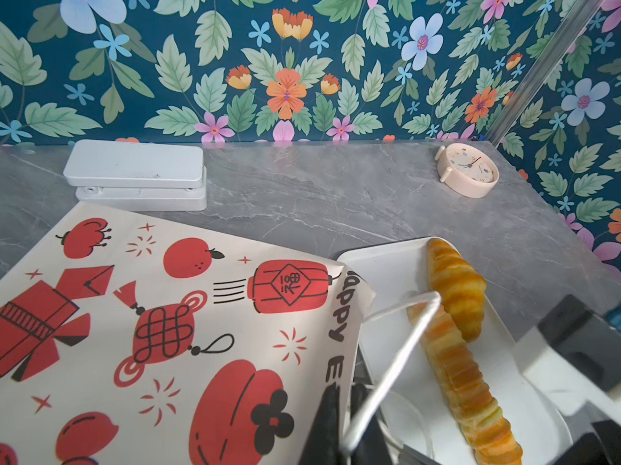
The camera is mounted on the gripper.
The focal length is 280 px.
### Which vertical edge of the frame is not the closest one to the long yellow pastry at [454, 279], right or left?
left

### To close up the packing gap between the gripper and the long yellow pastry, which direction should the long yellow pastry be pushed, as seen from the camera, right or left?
left

